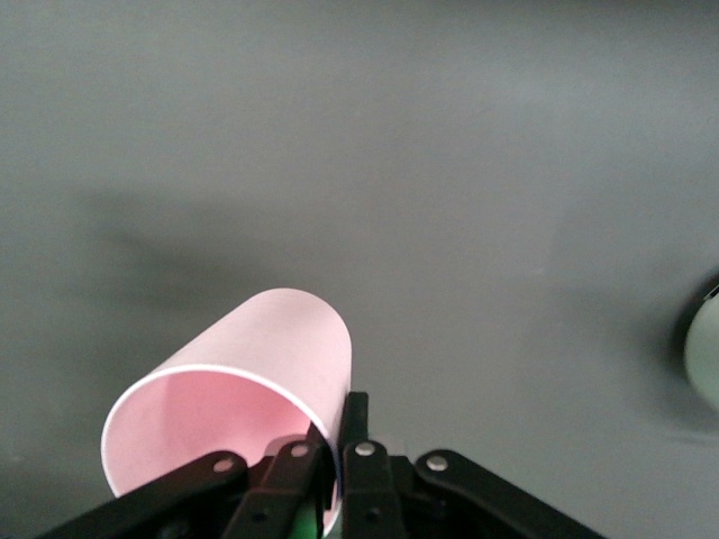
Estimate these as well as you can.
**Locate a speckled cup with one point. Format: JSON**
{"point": null}

**Does the cup at (270, 370) sit beyond the 0.3 metres mark from the camera? Format: JSON**
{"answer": false}

**For this image, determine the depth of the point at (495, 126). (in m) Format: JSON**
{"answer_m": 0.510}

